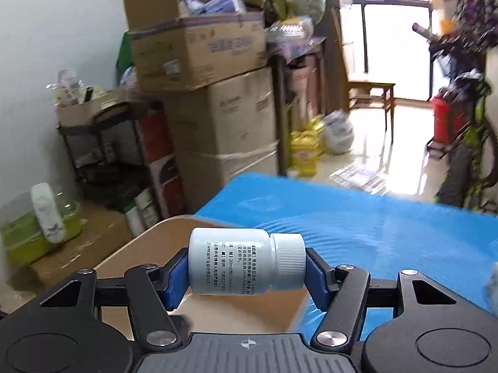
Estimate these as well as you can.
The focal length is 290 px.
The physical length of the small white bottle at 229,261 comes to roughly 1.9 inches.
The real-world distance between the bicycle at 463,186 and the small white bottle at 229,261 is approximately 26.1 inches.
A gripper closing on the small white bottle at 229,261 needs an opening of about 1.1 inches.
